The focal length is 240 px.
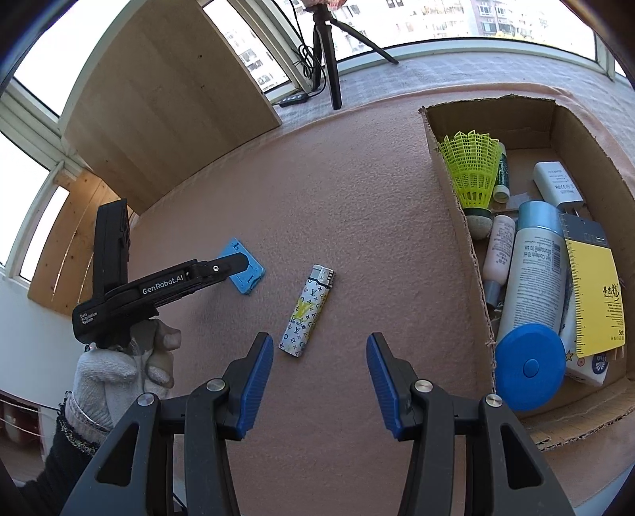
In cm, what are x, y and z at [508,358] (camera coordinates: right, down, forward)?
(10.2, 4.4, 9.6)

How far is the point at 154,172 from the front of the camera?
0.474 meters

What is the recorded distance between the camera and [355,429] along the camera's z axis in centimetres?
16.2

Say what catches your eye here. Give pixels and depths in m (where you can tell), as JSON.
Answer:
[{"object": "pale wooden board", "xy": [166, 103], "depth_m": 0.326}, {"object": "black tripod", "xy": [331, 59]}, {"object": "pinkish-brown textured tabletop", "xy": [357, 190], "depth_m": 0.246}, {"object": "cardboard box", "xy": [587, 131]}, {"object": "grey sill", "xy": [456, 71]}]

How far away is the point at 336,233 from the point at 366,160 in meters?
0.101

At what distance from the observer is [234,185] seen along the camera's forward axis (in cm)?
36.5

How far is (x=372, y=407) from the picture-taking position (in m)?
0.164

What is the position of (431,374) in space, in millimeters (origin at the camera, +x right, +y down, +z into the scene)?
(81, 71, 154)

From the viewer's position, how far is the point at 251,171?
35.7cm

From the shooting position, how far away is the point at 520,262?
125 millimetres

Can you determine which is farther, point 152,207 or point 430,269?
point 152,207

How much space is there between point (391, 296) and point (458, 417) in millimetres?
133

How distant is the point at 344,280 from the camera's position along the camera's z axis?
0.705ft

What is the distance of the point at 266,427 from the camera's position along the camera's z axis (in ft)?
0.634

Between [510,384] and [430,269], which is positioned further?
[430,269]

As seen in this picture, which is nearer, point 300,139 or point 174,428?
point 174,428

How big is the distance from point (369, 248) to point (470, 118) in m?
0.165

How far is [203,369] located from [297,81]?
548 millimetres
